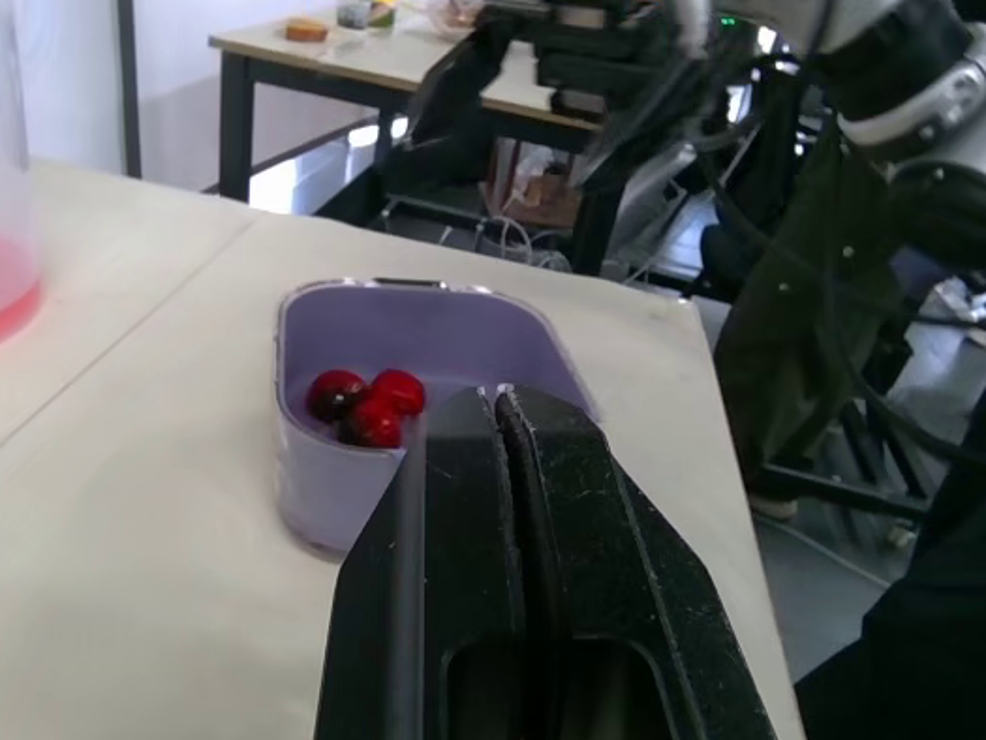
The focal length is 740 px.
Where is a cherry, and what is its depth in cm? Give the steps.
Pixel: (337, 391)
Endpoints: (312, 415), (353, 374)
Apparent size = sqrt((353 - 312)**2 + (415 - 374)**2) = 58 px
Actual size ~ 3.0 cm
Depth = focal length * actual size / apparent size = 740 * 3.0 / 58 = 38.3 cm
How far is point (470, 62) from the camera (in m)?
0.313
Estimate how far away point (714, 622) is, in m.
0.061
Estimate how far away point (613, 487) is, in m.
0.069
